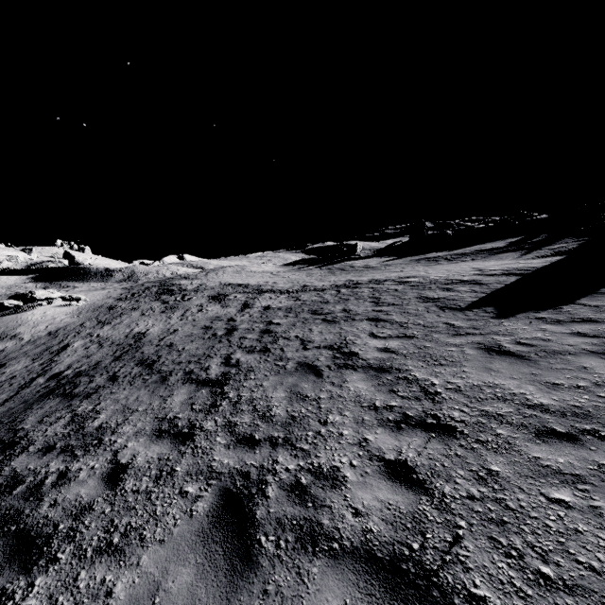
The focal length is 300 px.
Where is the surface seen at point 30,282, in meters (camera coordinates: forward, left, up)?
(51.38, 46.16, 3.45)

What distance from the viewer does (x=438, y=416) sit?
451cm

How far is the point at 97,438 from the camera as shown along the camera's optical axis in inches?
227

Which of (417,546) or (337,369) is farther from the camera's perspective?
(337,369)

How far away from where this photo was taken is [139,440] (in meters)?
5.36

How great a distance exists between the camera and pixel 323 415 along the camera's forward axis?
5055mm

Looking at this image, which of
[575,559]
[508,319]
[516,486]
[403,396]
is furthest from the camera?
[508,319]

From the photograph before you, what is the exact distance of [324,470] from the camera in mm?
3764

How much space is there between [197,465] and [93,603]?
173cm

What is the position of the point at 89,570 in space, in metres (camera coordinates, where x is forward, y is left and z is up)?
(3.05, 2.15, -2.70)

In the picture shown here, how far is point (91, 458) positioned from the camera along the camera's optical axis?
5.07 meters

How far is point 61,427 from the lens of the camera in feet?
21.6

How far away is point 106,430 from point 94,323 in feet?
57.6

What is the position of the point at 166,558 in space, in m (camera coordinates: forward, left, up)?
(3.03, 1.36, -2.56)

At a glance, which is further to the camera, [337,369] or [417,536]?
[337,369]

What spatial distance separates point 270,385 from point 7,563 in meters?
4.31

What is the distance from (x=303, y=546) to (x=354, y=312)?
9485mm

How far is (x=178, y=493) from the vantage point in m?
3.88

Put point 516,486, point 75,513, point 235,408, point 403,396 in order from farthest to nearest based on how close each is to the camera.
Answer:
point 235,408 > point 403,396 > point 75,513 > point 516,486

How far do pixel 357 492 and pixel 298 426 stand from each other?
5.35ft

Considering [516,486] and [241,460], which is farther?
[241,460]

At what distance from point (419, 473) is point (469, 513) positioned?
65 centimetres

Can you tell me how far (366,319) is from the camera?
34.6 feet
